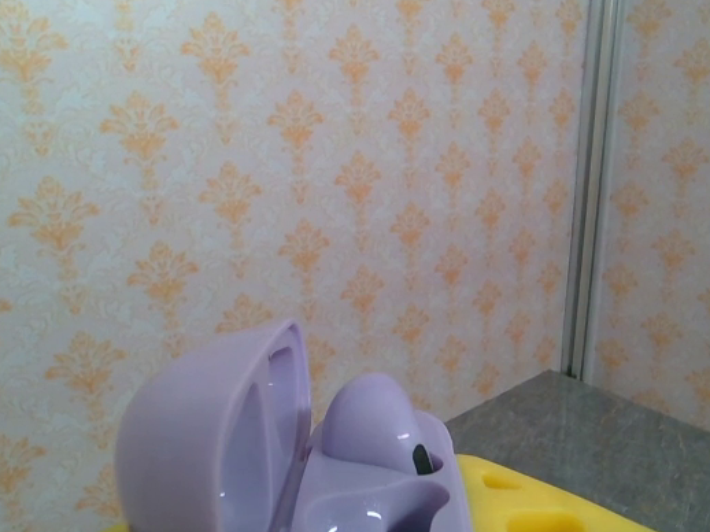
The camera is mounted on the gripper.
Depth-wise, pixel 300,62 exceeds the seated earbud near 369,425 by 439 mm.
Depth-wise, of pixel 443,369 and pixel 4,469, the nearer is pixel 4,469.
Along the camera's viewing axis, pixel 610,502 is 566 mm out.
